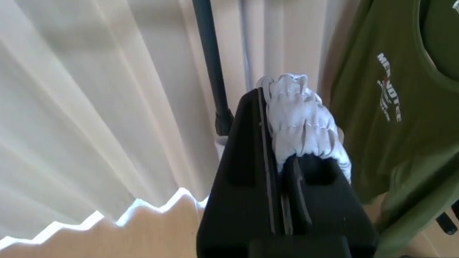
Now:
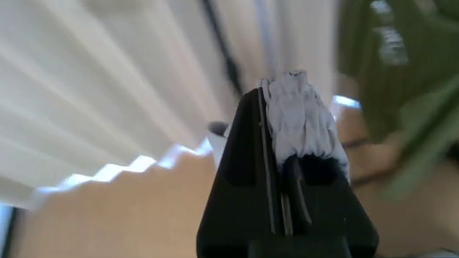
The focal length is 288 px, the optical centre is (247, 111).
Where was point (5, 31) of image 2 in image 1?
out of view
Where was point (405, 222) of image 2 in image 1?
out of view
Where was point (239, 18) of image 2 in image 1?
[225, 64]
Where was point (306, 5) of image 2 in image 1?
[294, 56]
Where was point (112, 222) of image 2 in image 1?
out of view
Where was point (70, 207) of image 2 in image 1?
out of view
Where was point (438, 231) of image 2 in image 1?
out of view
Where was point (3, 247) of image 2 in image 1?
out of view
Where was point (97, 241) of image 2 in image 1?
out of view
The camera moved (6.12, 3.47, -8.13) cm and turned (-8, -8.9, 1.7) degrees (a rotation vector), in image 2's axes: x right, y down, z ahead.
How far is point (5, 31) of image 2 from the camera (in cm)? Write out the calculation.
In image 1: out of view, so can't triangulate
Depth ≈ 59.3 cm
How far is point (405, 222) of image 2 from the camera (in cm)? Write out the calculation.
In image 1: out of view, so can't triangulate
Depth ≈ 106.7 cm
